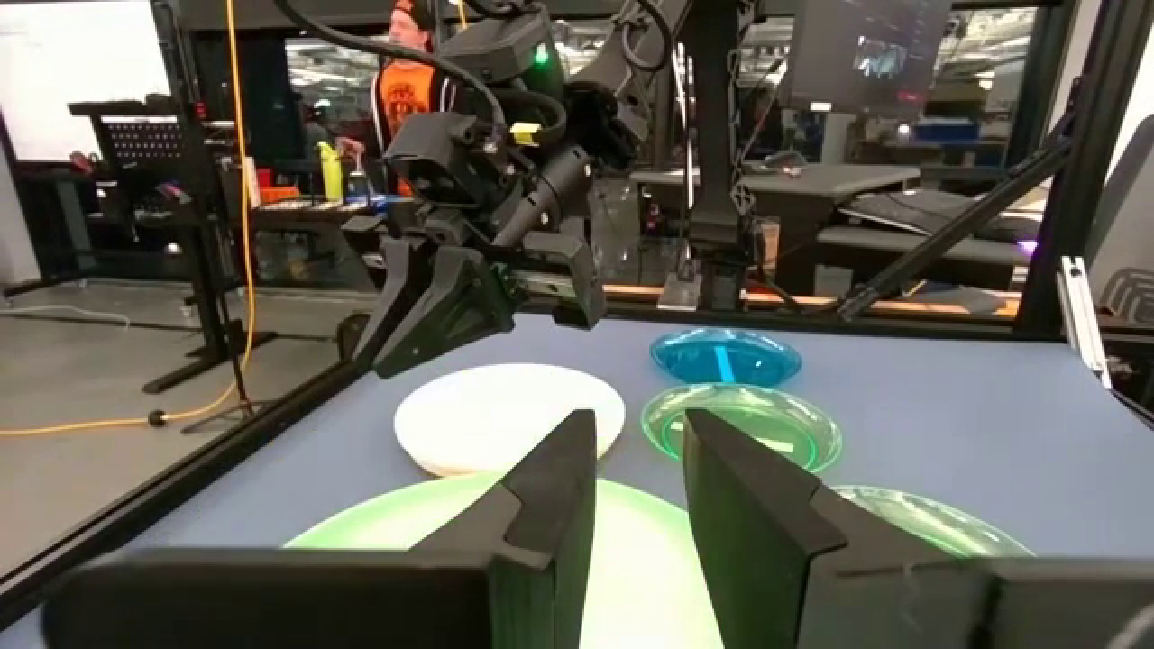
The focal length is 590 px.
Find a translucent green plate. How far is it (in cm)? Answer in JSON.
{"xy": [963, 534], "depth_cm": 34.7}
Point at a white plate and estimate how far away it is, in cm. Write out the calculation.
Pixel: (478, 415)
Edge pixels: (395, 429), (623, 403)
Size in the image = √((623 − 395)² + (429 − 403)²) = 229 px
True size ≈ 18.5 cm
Distance = focal length × true size ÷ size in the image = 590 × 18.5 ÷ 229 = 47.7 cm
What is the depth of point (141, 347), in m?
2.595
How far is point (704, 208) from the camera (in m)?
0.699
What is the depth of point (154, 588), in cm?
3.5
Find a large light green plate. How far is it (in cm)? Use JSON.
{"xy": [646, 597], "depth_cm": 31.6}
